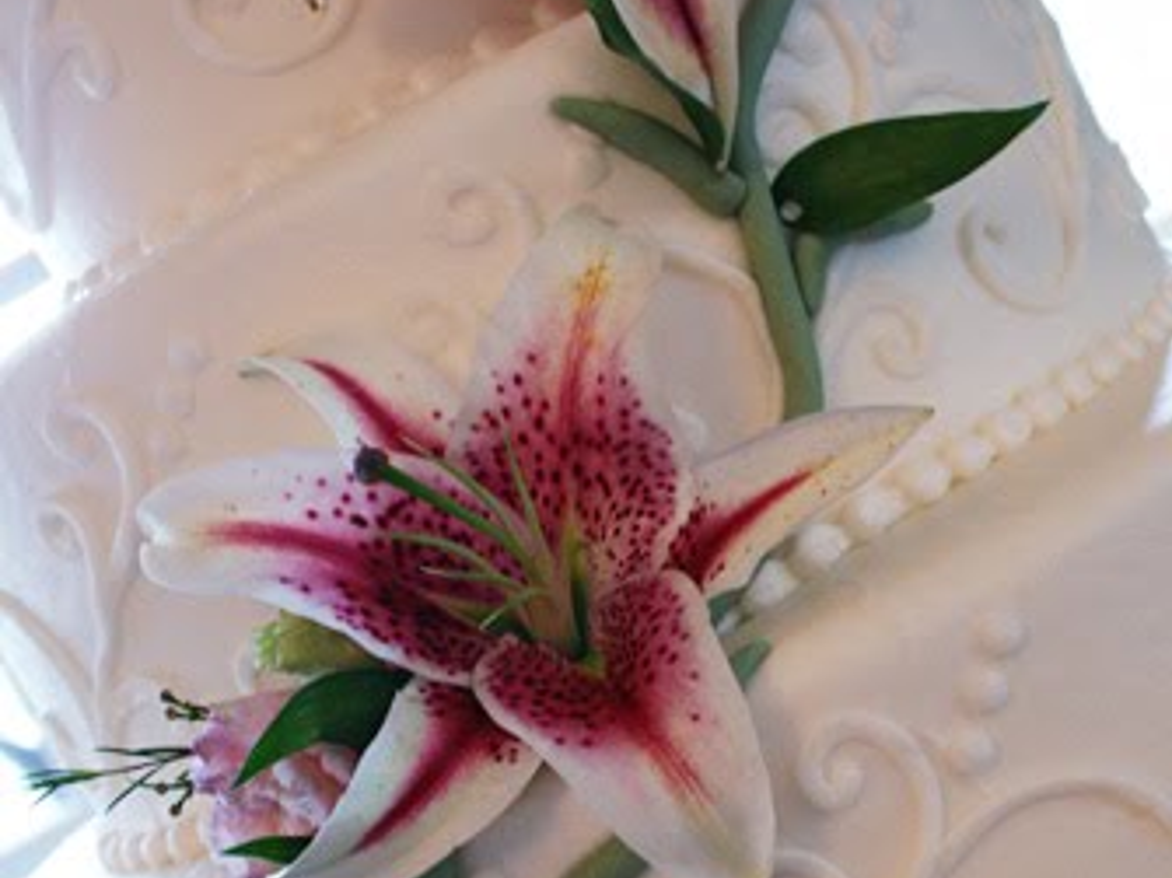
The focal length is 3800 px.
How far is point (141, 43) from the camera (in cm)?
86.1
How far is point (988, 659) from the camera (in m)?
0.786
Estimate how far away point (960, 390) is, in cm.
82.7
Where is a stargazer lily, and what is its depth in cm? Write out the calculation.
Location: (526, 578)
Edges: (176, 480), (743, 697)
Apparent span = sqrt((743 - 176)**2 + (697 - 480)**2) = 607 px
Actual span ~ 12.0 cm
Distance from the camera = focal length * actual span / apparent span = 3800 * 12.0 / 607 = 75.1 cm
